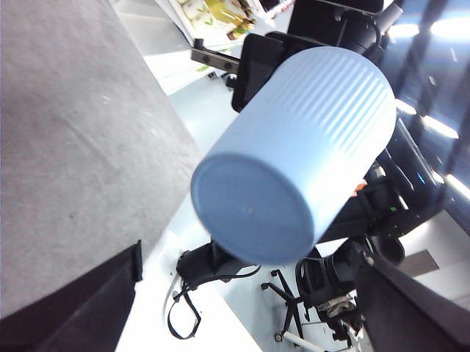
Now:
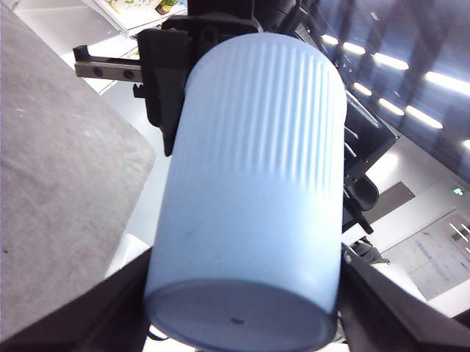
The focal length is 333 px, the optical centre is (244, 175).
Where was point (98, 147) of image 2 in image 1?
[160, 146]
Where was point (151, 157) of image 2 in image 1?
hidden
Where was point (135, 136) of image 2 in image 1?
[191, 143]
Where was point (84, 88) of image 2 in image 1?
[157, 90]
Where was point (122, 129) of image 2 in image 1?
[181, 134]
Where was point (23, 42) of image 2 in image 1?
[117, 39]
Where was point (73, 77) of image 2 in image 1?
[151, 79]
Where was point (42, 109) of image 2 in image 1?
[122, 101]
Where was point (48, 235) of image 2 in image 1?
[107, 212]
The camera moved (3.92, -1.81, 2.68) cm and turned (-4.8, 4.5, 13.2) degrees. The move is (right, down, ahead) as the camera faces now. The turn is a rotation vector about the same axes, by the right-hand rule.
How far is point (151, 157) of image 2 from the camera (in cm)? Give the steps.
Same point in image 1: hidden, so can't triangulate
Depth ≈ 85.5 cm
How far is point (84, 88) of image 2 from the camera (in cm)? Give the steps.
Same point in image 1: (157, 90)
Lens distortion: small
Corrected for the turn = (157, 90) rotated by (4.8, -4.5, -13.2) degrees = (105, 84)
Shift in x = 105 - 84 = 21 px
Pixels from centre = 105 - 244 = -139 px
Depth = (focal length * move right - pixels from centre * move ahead) / shift = (333 * 3.92 - (-139) * 2.68) / 21 = (1305.36 - (-372.52)) / 21 = 1677.88 / 21 = 79.9 cm
